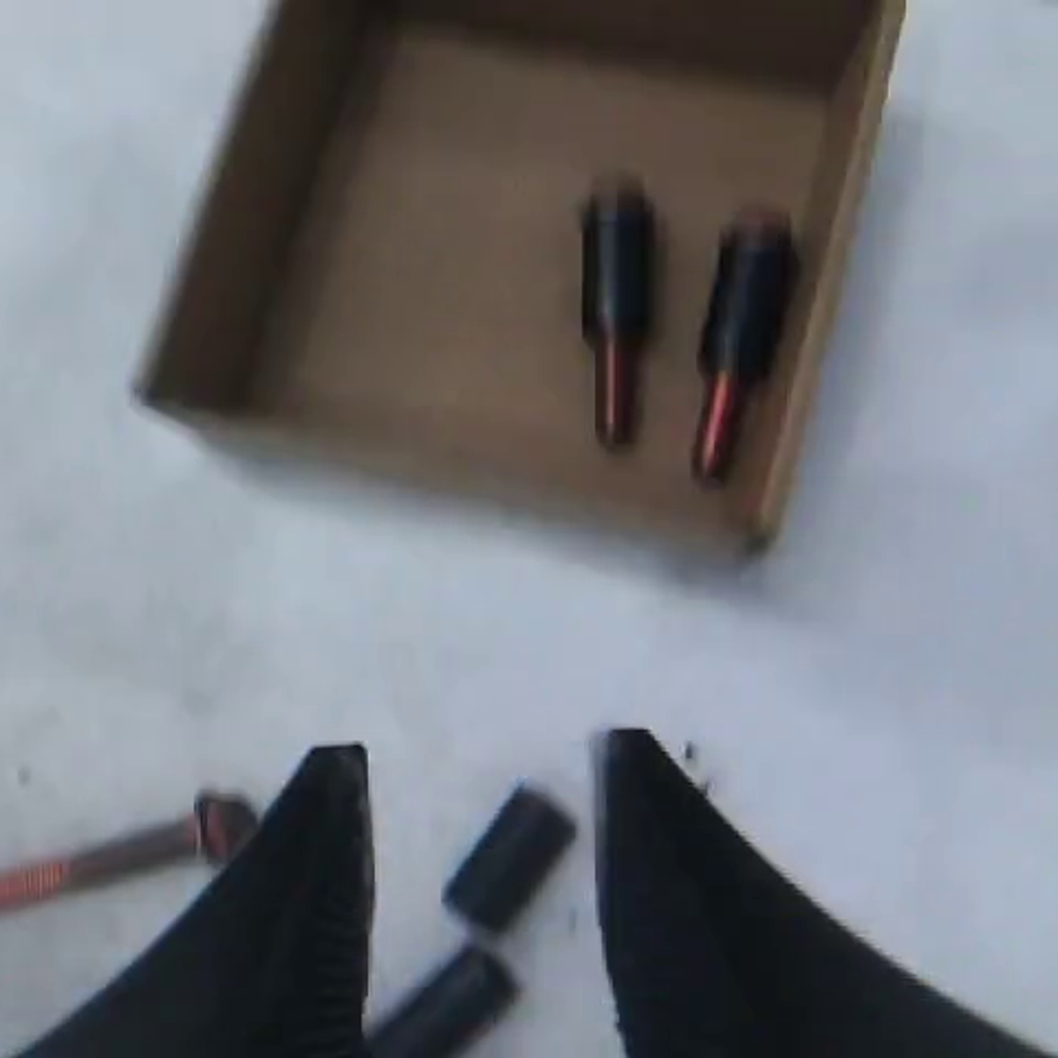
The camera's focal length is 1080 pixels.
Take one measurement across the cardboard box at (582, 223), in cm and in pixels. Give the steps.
True size ≈ 14.4 cm
Opposite edges: (227, 142), (841, 283)
Size in pixels = √((841 - 227)² + (283 - 142)²) = 630 px
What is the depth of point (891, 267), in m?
0.284
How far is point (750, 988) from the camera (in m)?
0.070
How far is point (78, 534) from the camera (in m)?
0.284
